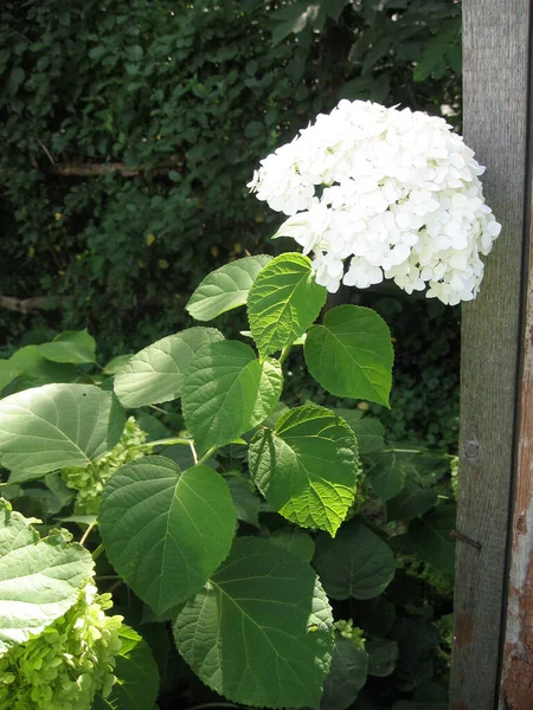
Edge to edge, the green leaf at (166, 528) spans 107 mm.
The width across the hydrangea floret at (384, 200) works out to 181 mm.
The camera sees the green leaf at (166, 528) at a depth of 925 mm.
